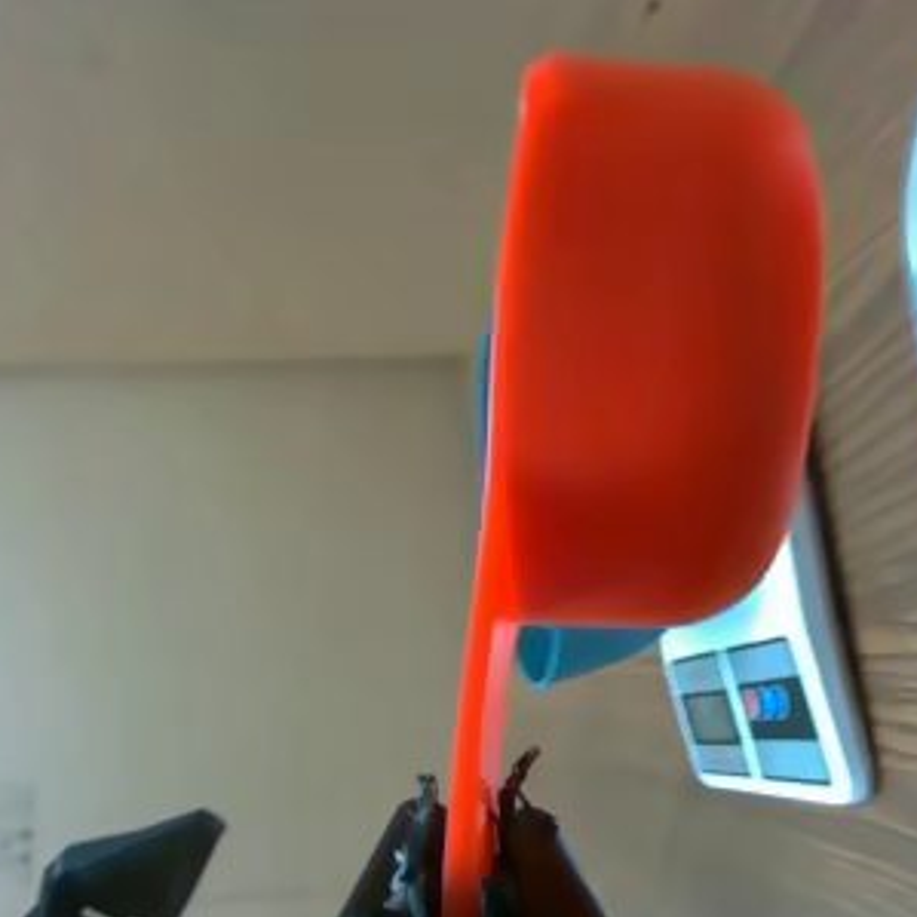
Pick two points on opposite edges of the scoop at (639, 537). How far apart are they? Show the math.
True size ≈ 2.9 cm
Edges: (483, 522), (773, 551)
Size in the image = √((773 - 483)² + (551 - 522)²) = 291 px
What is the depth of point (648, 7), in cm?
52.3
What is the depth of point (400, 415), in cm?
121.6
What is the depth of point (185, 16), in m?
0.559
